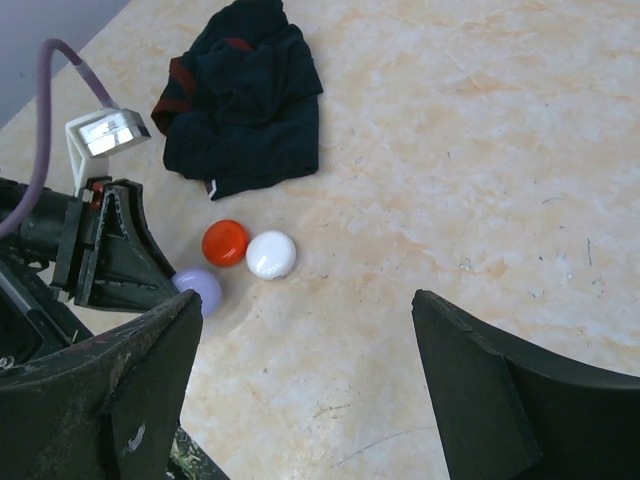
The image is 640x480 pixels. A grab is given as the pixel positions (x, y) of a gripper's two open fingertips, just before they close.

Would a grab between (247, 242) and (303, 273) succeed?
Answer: No

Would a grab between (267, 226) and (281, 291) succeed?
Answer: Yes

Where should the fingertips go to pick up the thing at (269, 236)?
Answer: [[247, 282], [300, 234]]

